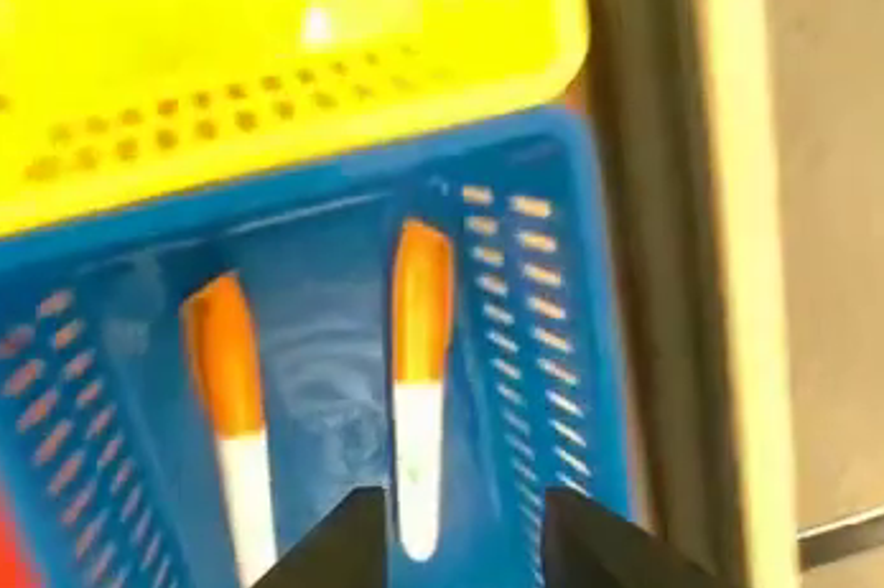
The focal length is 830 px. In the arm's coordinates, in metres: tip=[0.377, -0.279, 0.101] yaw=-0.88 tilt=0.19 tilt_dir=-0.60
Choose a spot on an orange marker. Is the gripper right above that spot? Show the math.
Orange marker: pixel (424, 263)
Where the gripper would land: (357, 330)
Error right in the picture: about 0.014 m
Error up in the picture: about 0.017 m
Picture right, in the arm's axes = (cos(yaw), sin(yaw)) = (cos(-0.88), sin(-0.88)) = (0.637, -0.771)
Picture up, in the arm's axes = (-sin(yaw), cos(yaw)) = (0.771, 0.637)
Move = error right * picture right + error up * picture up = 0.014 * (0.637, -0.771) + 0.017 * (0.771, 0.637) = (0.022, 0.000) m
Goal = tip + move = (0.377, -0.279) + (0.022, 0.000) = (0.399, -0.279) m
Distance to move = sqrt(0.022^2 + 0.000^2) = 0.022 m
Lined up (within 0.02 m)? 0.022 >= 0.02, so no
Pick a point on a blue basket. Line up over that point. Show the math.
Blue basket: pixel (57, 301)
Where the gripper would land: (357, 330)
Error right in the picture: about -0.066 m
Error up in the picture: about 0.012 m
Picture right, in the arm's axes = (cos(yaw), sin(yaw)) = (cos(-0.88), sin(-0.88)) = (0.637, -0.771)
Picture up, in the arm's axes = (-sin(yaw), cos(yaw)) = (0.771, 0.637)
Move = error right * picture right + error up * picture up = -0.066 * (0.637, -0.771) + 0.012 * (0.771, 0.637) = (-0.033, 0.059) m
Goal = tip + move = (0.377, -0.279) + (-0.033, 0.059) = (0.344, -0.220) m
Distance to move = sqrt((-0.033)^2 + 0.059^2) = 0.068 m
Lined up to begin with (within 0.02 m)? 0.068 >= 0.02, so no
